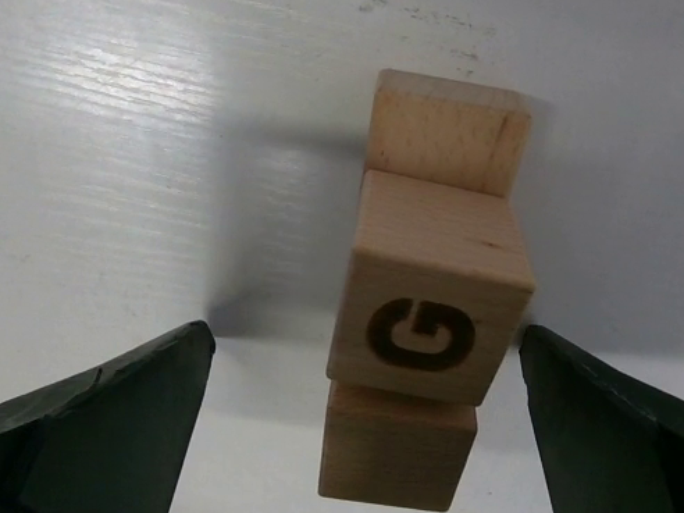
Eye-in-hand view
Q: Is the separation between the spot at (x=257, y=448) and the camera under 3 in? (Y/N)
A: N
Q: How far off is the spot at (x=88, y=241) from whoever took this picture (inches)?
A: I'd say 5.7 in.
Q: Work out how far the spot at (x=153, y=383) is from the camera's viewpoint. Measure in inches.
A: 4.7 in from the camera.
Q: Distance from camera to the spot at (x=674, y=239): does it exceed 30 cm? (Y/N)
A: N
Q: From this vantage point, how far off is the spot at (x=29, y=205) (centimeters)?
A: It's about 14.0 cm away.
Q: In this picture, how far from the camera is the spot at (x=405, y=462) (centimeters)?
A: 11.1 cm from the camera.
